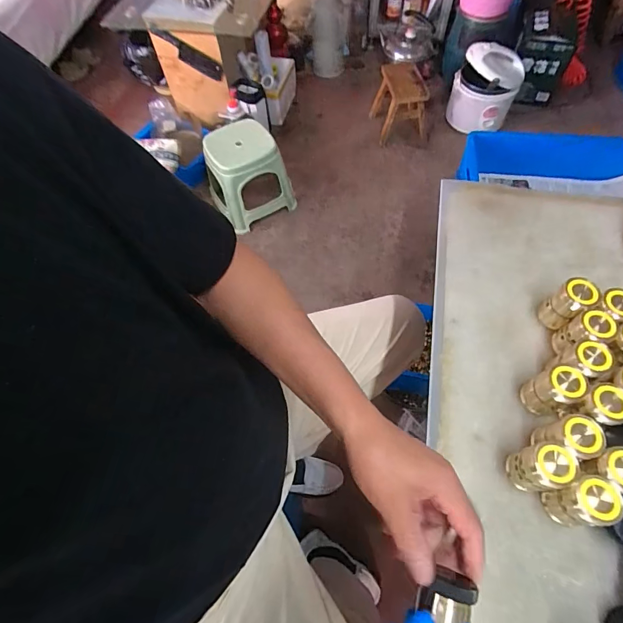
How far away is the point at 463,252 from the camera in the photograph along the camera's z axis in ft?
1.748

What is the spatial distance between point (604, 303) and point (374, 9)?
2351mm

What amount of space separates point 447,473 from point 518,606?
15.5cm

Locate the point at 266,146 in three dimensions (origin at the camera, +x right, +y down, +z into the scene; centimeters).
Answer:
(-16.2, -59.1, 136.5)

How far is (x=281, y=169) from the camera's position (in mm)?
1407

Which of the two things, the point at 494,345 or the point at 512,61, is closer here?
the point at 494,345

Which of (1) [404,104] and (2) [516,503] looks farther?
(1) [404,104]

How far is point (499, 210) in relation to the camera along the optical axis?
563 mm

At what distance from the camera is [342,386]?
34.1cm

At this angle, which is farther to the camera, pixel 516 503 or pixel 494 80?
pixel 494 80

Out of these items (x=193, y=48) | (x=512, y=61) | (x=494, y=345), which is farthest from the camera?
(x=512, y=61)

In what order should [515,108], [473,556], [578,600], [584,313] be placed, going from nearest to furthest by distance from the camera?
[473,556] < [578,600] < [584,313] < [515,108]

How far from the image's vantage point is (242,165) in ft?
4.486

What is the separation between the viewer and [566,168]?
0.954 metres

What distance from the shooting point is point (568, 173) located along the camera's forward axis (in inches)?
37.83

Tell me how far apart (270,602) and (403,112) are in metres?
1.871

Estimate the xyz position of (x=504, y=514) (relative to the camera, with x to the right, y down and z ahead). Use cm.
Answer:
(18.5, 19.6, 36.7)

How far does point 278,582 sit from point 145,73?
2.122m

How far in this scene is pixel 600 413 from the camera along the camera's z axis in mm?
363

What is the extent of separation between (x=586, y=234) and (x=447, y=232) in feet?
0.585

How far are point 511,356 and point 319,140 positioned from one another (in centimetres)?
160.4

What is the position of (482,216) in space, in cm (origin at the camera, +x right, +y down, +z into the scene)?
(25.2, -14.0, 56.1)

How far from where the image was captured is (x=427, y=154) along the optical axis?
1745 mm
